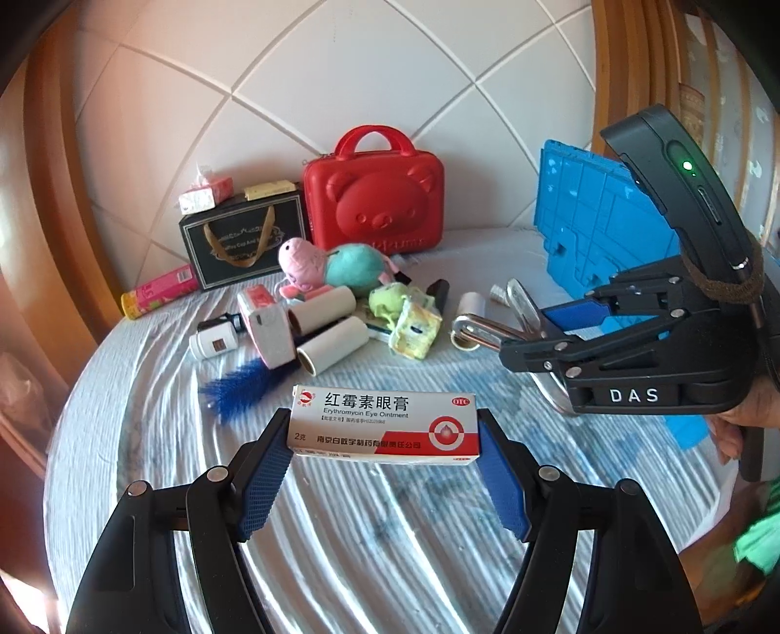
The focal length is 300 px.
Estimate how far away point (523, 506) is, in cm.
6.4
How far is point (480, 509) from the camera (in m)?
0.270
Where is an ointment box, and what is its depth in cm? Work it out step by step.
Location: (407, 427)
Endpoints: (382, 462), (386, 391)
Span in the image = sqrt((386 - 382)**2 + (462 - 391)**2) = 71 px
Real span ~ 2.6 cm
Distance from the camera = focal length * real span / span in the image = 300 * 2.6 / 71 = 11.0 cm
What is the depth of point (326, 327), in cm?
47.1
